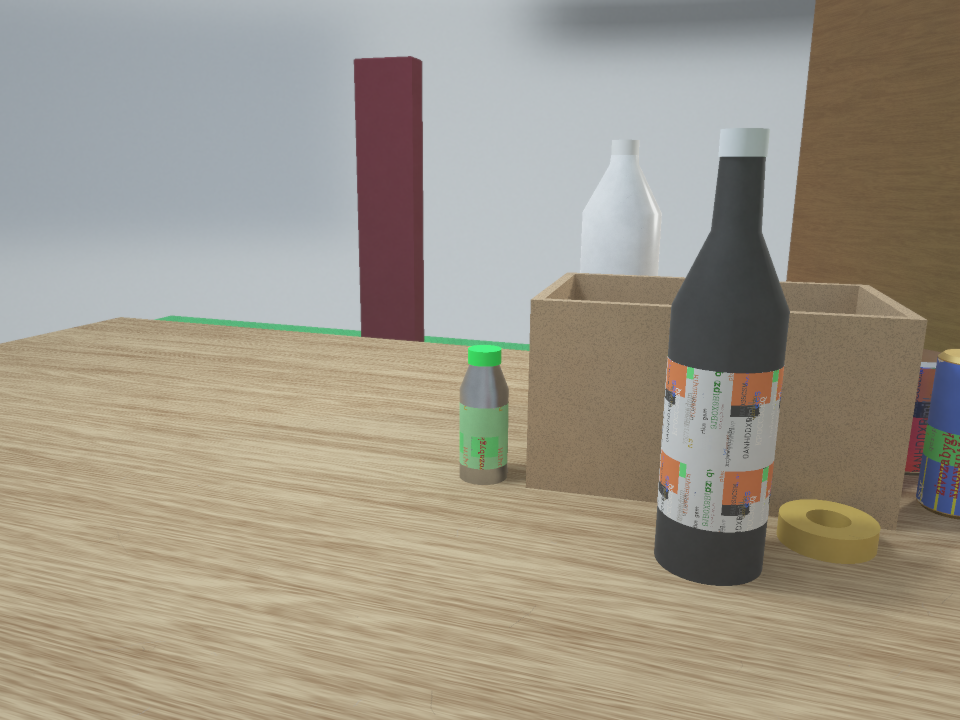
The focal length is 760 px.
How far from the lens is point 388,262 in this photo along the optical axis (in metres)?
2.265

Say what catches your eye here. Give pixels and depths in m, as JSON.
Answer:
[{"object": "bottle", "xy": [483, 418], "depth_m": 0.667}]

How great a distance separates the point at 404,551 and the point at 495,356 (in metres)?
0.192

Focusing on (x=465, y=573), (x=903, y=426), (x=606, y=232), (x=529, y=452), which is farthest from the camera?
(x=606, y=232)

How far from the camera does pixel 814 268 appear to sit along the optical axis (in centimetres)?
545.7

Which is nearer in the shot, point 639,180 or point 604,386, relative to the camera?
point 604,386

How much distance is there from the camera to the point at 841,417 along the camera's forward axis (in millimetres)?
593

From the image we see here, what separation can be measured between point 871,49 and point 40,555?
218.02 inches

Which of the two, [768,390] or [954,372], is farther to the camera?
[954,372]

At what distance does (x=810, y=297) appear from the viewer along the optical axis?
0.756 metres

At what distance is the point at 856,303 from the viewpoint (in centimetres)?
74.6

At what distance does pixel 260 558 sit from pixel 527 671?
0.224 metres

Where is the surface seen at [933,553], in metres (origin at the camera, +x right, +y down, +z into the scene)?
(0.339, 0.145, 0.565)

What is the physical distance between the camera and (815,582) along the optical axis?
52.3 centimetres

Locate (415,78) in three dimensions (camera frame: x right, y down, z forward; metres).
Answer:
(-0.182, -0.796, 2.140)

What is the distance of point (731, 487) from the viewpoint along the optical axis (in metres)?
0.500

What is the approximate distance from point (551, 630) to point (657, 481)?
219 mm

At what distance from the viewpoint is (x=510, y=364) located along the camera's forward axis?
112.4 centimetres
